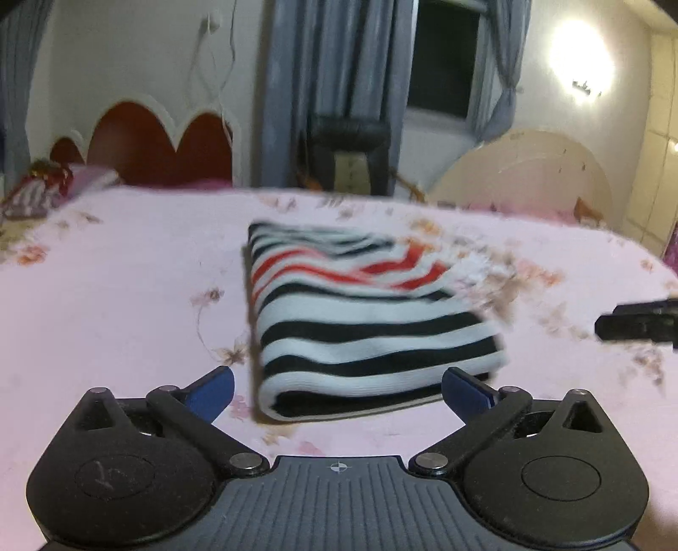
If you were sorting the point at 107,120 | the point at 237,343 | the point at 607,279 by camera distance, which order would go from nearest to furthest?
the point at 237,343, the point at 607,279, the point at 107,120

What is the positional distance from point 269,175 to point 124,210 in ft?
4.074

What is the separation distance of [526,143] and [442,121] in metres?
0.623

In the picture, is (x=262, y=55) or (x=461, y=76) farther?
(x=461, y=76)

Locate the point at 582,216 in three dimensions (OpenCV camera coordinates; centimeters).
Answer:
(199.9, -66.6, 198.2)

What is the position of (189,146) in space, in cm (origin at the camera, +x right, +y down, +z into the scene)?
(-81.3, -83.0, 148.2)

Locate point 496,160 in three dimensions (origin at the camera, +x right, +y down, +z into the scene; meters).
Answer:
(1.036, -0.893, 1.761)

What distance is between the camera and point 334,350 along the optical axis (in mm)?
250

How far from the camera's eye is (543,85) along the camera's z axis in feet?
4.800

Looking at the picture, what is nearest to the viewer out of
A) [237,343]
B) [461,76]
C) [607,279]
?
[237,343]

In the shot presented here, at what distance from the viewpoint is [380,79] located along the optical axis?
4.643 feet

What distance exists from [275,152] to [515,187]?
1.589 m

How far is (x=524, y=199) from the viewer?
1920mm

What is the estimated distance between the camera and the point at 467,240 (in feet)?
1.814

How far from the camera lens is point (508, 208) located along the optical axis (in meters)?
1.862

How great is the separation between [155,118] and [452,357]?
1.871m

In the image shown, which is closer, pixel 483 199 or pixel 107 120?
pixel 107 120

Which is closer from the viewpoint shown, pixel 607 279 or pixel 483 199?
pixel 607 279

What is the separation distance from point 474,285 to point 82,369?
1.610 feet

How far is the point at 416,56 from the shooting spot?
145.5cm

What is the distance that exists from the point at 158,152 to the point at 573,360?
6.367ft

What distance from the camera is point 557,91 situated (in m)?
1.479

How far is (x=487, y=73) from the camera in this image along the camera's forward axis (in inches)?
58.54
